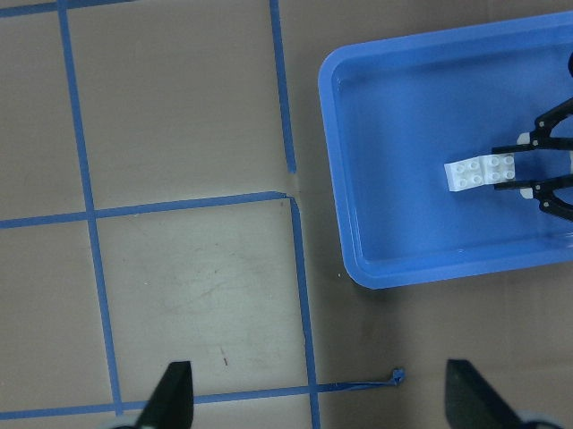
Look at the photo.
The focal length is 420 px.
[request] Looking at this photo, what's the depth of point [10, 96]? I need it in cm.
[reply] 48 centimeters
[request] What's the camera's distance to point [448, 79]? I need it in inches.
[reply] 18 inches
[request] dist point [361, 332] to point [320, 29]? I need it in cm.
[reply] 36 centimeters
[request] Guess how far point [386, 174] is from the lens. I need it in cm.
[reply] 48 centimeters
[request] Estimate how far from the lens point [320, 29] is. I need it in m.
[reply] 0.47 meters
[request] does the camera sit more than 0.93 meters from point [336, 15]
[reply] no
